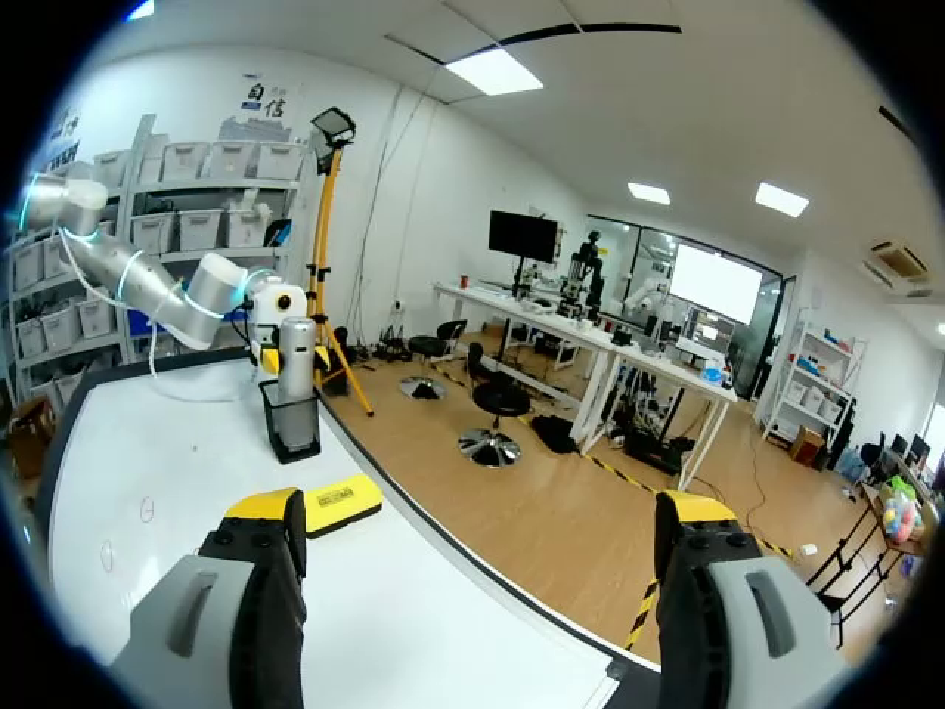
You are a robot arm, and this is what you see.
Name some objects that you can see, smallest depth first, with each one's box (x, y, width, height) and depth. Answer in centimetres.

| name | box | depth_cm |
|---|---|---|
| white storage bin | [257, 142, 46, 38] | 123.4 |
| white storage bin | [226, 210, 44, 38] | 132.2 |
| white projection screen | [670, 244, 92, 81] | 146.7 |
| black stool | [458, 343, 72, 125] | 167.5 |
| white desk | [433, 284, 181, 158] | 173.4 |
| black monitor | [489, 210, 69, 53] | 235.6 |
| black stool | [400, 321, 67, 78] | 236.7 |

